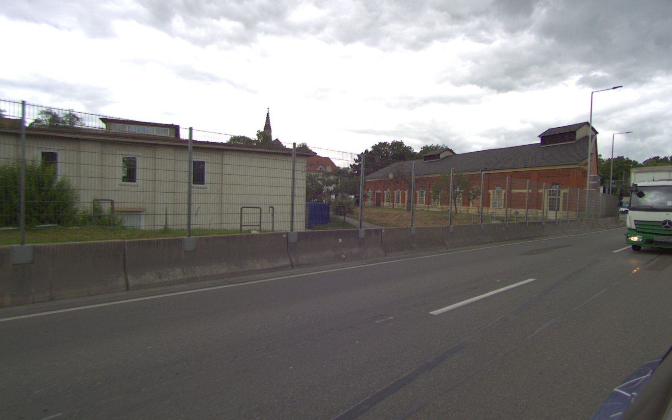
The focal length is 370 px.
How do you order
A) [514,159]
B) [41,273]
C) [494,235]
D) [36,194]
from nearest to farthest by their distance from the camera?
[41,273]
[36,194]
[494,235]
[514,159]

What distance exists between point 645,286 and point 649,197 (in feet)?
30.0

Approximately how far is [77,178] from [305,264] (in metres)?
17.0

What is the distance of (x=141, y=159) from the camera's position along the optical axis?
20606 millimetres

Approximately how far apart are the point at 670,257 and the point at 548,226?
9.66 meters

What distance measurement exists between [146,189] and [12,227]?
10658 mm

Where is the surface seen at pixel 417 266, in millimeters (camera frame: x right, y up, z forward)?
(1978, -1327, 9132)

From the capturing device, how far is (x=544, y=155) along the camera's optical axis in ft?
126

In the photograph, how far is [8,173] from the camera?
34.3ft

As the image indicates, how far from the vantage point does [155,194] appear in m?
20.9

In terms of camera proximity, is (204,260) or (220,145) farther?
(220,145)

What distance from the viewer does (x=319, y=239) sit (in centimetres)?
945

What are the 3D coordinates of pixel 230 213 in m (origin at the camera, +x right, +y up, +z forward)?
(-6.43, -0.23, 22.51)

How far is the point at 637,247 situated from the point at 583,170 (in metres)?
22.0

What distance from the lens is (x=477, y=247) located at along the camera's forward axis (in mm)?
13701

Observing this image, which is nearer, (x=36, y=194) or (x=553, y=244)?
(x=36, y=194)

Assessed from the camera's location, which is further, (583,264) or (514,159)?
(514,159)

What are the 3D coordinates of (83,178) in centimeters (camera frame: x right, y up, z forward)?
(-1345, 162, 1944)

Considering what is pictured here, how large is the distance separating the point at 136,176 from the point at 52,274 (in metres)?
16.5

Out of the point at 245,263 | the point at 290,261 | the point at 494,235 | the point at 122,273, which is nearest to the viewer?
the point at 122,273

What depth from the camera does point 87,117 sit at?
592cm

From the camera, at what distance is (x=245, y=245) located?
8004 millimetres

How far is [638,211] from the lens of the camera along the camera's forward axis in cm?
1334
